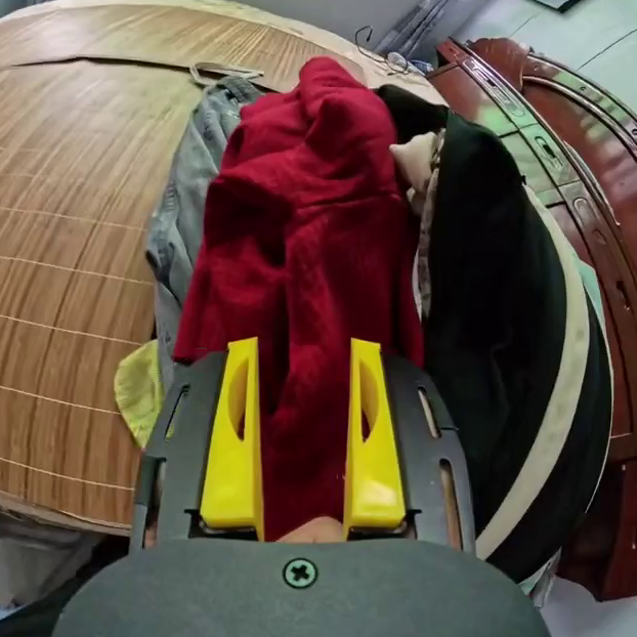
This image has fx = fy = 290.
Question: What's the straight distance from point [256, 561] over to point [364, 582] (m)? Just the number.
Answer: 0.021

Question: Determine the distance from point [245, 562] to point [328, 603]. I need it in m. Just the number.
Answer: 0.017

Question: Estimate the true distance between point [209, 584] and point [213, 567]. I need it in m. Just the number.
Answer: 0.003

